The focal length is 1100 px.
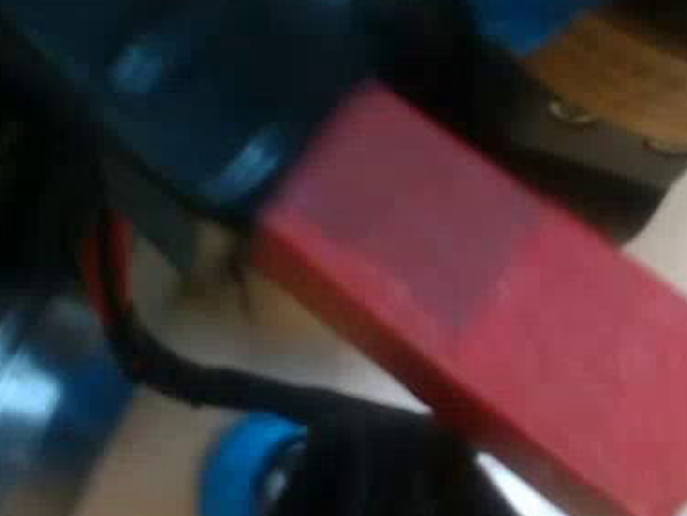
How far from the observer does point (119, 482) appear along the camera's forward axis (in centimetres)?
28.2

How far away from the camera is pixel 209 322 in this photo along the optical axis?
0.975 feet

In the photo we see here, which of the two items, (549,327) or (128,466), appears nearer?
(549,327)

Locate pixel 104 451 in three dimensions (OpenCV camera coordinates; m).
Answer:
(-0.061, 0.049, 0.284)

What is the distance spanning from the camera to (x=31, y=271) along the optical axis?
0.799ft

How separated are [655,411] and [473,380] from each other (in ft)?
0.055

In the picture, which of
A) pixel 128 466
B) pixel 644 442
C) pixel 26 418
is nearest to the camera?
pixel 644 442

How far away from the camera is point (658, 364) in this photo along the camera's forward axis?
0.338ft

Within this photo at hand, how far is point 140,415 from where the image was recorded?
28.8cm

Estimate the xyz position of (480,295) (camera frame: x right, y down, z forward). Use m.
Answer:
(0.013, 0.004, 0.104)

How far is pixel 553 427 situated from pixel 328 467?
21 millimetres

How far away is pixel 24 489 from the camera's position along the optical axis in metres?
0.240

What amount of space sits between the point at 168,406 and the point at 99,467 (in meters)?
0.023

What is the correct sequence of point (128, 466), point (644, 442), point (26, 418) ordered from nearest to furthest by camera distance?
point (644, 442)
point (26, 418)
point (128, 466)

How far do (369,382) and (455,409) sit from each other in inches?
7.53

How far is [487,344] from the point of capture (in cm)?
10.3

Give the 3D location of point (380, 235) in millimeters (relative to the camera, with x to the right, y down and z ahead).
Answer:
(4, -2, 105)

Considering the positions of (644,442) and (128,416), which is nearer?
(644,442)

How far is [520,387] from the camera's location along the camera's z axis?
10.2 centimetres

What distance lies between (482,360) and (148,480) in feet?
0.646

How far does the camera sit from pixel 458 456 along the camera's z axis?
0.102 m

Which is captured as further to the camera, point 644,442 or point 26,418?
point 26,418

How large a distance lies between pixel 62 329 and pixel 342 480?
0.157m
